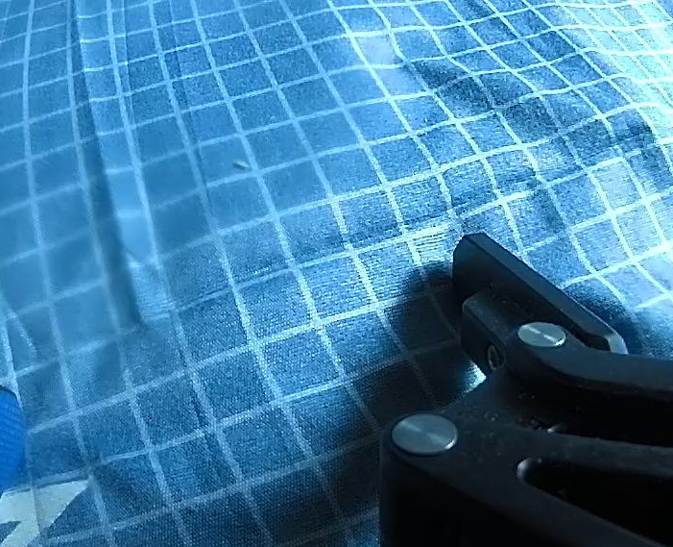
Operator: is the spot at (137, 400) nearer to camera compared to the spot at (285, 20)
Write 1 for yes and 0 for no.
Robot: 1
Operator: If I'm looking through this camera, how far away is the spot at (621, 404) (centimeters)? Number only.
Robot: 7.5
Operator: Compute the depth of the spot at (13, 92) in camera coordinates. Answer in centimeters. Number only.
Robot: 17.1
